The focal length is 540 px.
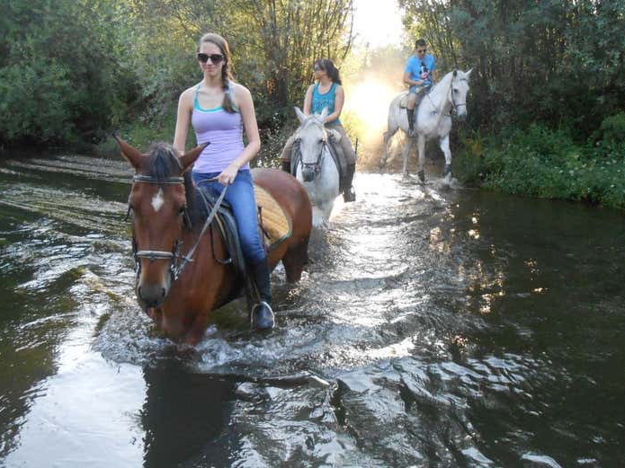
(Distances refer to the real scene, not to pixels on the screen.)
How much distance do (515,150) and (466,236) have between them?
5902 mm

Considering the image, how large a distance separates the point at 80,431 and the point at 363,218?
23.8 ft

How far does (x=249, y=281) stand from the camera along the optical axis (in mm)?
4585

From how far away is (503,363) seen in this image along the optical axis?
4.51 metres

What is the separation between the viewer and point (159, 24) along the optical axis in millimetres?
16726

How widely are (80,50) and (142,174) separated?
21.9 m

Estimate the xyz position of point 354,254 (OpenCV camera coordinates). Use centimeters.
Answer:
(61, 30, 780)

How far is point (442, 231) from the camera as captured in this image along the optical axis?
9.04 meters

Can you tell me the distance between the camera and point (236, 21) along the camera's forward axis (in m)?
16.2

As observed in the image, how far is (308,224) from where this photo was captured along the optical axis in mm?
6091

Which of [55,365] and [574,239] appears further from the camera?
[574,239]

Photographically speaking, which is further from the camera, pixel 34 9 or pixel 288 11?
pixel 34 9

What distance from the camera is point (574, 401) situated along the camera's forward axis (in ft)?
12.9

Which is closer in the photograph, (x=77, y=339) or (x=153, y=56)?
(x=77, y=339)

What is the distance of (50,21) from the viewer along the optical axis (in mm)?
21639

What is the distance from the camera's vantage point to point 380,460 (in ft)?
10.7

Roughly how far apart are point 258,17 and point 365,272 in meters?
11.7

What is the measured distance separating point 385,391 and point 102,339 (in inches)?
101

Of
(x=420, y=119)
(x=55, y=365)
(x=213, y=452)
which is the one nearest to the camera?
(x=213, y=452)

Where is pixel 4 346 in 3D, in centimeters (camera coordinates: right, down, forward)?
(-270, 99, 468)

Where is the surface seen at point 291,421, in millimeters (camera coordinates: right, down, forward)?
(-141, 1275, 3669)

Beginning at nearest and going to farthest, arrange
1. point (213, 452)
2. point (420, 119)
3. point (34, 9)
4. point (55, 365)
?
1. point (213, 452)
2. point (55, 365)
3. point (420, 119)
4. point (34, 9)

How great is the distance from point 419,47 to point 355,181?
363 centimetres
